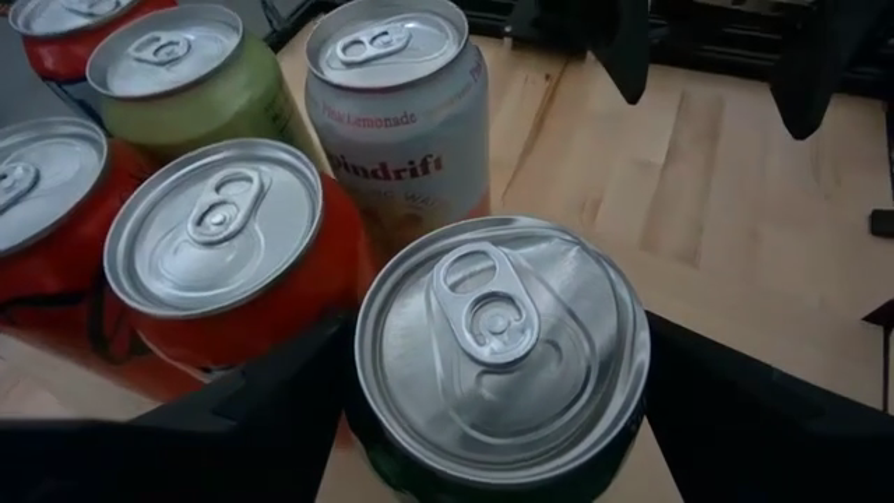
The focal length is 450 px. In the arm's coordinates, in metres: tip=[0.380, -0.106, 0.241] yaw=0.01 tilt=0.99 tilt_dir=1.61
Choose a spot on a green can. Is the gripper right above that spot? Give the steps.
Green can: pixel (185, 74)
Going straight down, the gripper lands at: (491, 334)
Gap right in the image ≈ -0.099 m
Gap up in the image ≈ 0.090 m
Image right, in the arm's axes = (cos(yaw), sin(yaw)) = (cos(0.01), sin(0.01)) = (1.000, 0.010)
Image up, in the arm's axes = (-sin(yaw), cos(yaw)) = (-0.010, 1.000)
Move = gap right × image right + gap up × image up = -0.099 × (1.000, 0.010) + 0.090 × (-0.010, 1.000) = (-0.100, 0.089) m
Goal = tip + move = (0.380, -0.106) + (-0.100, 0.089) = (0.280, -0.017) m
Length of the move = √((-0.100)² + 0.089²) = 0.134 m
Lined up (within 0.02 m)? 0.134 ≥ 0.02, so no
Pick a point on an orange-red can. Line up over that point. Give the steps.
Orange-red can: pixel (238, 253)
Going straight down, the gripper lands at: (491, 334)
Gap right in the image ≈ -0.059 m
Gap up in the image ≈ 0.014 m
Image right, in the arm's axes = (cos(yaw), sin(yaw)) = (cos(0.01), sin(0.01)) = (1.000, 0.010)
Image up, in the arm's axes = (-sin(yaw), cos(yaw)) = (-0.010, 1.000)
Move = gap right × image right + gap up × image up = -0.059 × (1.000, 0.010) + 0.014 × (-0.010, 1.000) = (-0.059, 0.013) m
Goal = tip + move = (0.380, -0.106) + (-0.059, 0.013) = (0.321, -0.093) m
Length of the move = √((-0.059)² + 0.013²) = 0.060 m
Lined up before moving (within 0.02 m)? 0.060 ≥ 0.02, so no
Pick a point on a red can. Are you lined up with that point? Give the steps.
Red can: pixel (70, 169)
Going straight down, the gripper lands at: (491, 334)
Gap right in the image ≈ -0.117 m
Gap up in the image ≈ 0.044 m
Image right, in the arm's axes = (cos(yaw), sin(yaw)) = (cos(0.01), sin(0.01)) = (1.000, 0.010)
Image up, in the arm's axes = (-sin(yaw), cos(yaw)) = (-0.010, 1.000)
Move = gap right × image right + gap up × image up = -0.117 × (1.000, 0.010) + 0.044 × (-0.010, 1.000) = (-0.117, 0.043) m
Goal = tip + move = (0.380, -0.106) + (-0.117, 0.043) = (0.263, -0.063) m
Length of the move = √((-0.117)² + 0.043²) = 0.125 m
Lined up (within 0.02 m)? 0.125 ≥ 0.02, so no
